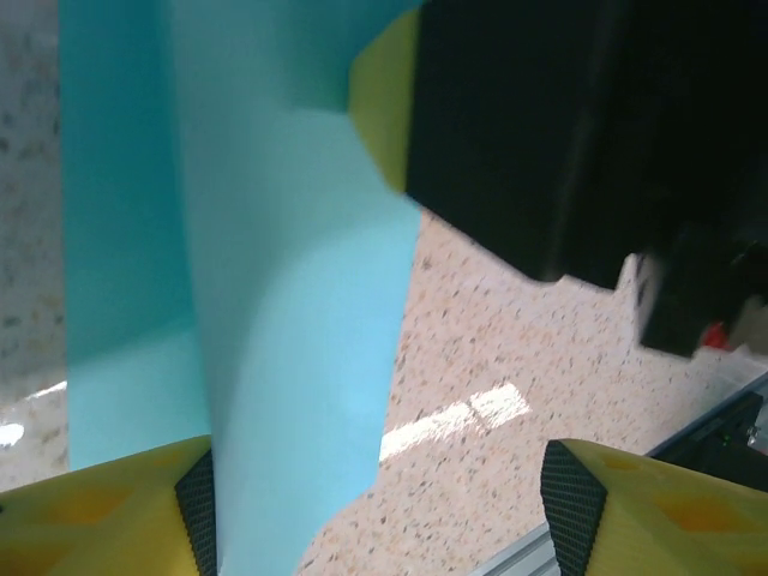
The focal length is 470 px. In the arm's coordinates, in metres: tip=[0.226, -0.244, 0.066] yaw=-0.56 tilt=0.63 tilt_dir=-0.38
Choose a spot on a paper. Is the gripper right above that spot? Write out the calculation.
Paper: at (220, 171)
Where the gripper would land: (278, 347)
Error right in the picture ≈ -0.010 m
Error up in the picture ≈ 0.052 m
Picture right, in the arm's axes = (cos(yaw), sin(yaw)) = (cos(-0.56), sin(-0.56)) = (0.847, -0.531)
Picture up, in the arm's axes = (-sin(yaw), cos(yaw)) = (0.531, 0.847)
Move = error right * picture right + error up * picture up = -0.010 * (0.847, -0.531) + 0.052 * (0.531, 0.847) = (0.019, 0.049) m
Target = tip + move = (0.226, -0.244) + (0.019, 0.049) = (0.245, -0.195) m
Distance to move = sqrt(0.019^2 + 0.049^2) = 0.053 m
Lined up (within 0.02 m)? 0.053 >= 0.02, so no
